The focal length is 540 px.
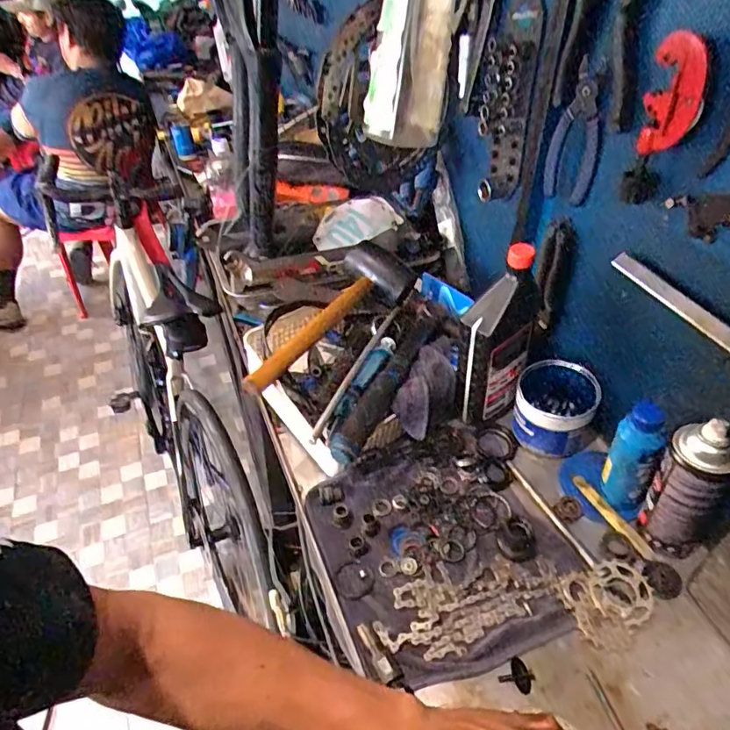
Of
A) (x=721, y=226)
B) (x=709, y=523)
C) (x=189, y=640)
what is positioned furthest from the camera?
(x=709, y=523)

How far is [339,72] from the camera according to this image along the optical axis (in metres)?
0.466

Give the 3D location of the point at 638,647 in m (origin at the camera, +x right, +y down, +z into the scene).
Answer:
(0.277, 0.286, 0.542)

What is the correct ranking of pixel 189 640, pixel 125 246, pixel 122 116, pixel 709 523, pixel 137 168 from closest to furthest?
1. pixel 189 640
2. pixel 709 523
3. pixel 125 246
4. pixel 122 116
5. pixel 137 168

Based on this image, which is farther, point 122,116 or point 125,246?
point 122,116

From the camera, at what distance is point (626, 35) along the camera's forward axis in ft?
1.673

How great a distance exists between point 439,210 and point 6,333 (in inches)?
79.12

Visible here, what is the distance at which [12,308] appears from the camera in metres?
2.226

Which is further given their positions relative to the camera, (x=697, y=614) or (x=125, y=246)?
(x=125, y=246)

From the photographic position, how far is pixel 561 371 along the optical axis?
72.2 cm

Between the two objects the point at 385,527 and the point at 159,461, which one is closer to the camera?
the point at 385,527

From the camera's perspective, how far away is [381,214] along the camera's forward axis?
1003 mm

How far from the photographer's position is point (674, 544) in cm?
59.2

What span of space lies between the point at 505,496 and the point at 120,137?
70.78 inches

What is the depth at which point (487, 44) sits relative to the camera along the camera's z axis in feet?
2.249

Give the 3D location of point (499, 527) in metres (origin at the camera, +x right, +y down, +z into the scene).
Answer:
(0.161, 0.195, 0.642)

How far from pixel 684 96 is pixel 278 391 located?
527 mm

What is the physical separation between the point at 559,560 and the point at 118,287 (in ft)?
4.906

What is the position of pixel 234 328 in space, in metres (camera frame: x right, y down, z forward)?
(-0.247, -0.069, 1.014)

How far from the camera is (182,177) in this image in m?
1.426

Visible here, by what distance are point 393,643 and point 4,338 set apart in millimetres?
2230

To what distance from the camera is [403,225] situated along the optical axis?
98.0 centimetres

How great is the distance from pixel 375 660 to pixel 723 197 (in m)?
0.539
